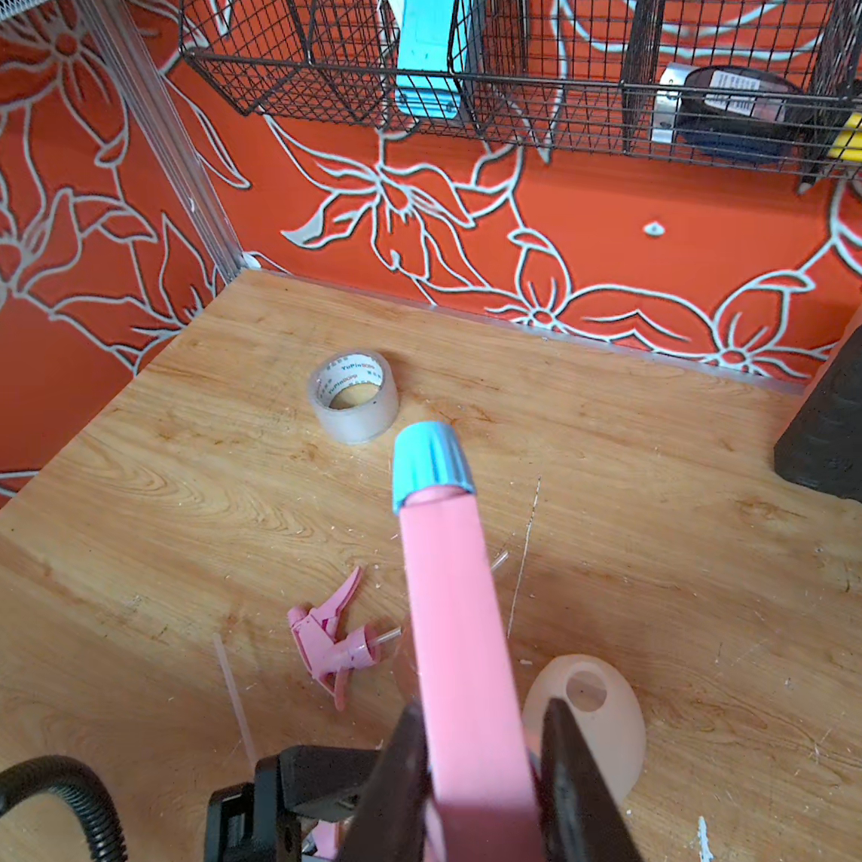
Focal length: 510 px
- If the camera faces along -z, as in OpenGL, which would have the smaller z coordinate, the pink-and-blue plastic trigger spray nozzle seen at <454, 595> or the all-pink plastic trigger spray nozzle seen at <328, 634>?
= the all-pink plastic trigger spray nozzle
- If a photographer sorted just the pink-and-blue plastic trigger spray nozzle seen at <454, 595> and the all-pink plastic trigger spray nozzle seen at <328, 634> into near and far layers, would the all-pink plastic trigger spray nozzle seen at <328, 634> go in the background or the foreground?
= the background
